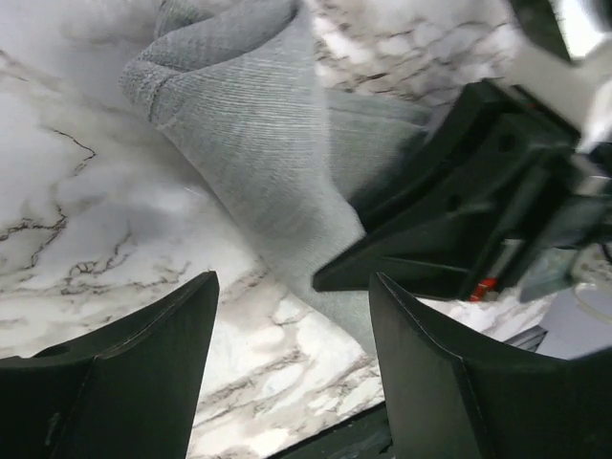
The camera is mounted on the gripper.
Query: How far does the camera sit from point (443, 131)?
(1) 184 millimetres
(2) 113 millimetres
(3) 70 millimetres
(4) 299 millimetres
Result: (1)
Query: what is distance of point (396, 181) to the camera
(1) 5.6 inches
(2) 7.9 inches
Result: (2)
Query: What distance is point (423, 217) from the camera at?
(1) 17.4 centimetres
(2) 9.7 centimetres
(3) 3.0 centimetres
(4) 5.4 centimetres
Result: (1)
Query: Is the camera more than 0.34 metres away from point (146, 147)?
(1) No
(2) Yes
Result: (1)
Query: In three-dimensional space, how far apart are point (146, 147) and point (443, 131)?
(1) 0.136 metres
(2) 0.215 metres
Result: (1)
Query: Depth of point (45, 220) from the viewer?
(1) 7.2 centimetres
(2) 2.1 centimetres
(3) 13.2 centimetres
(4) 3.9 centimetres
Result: (3)
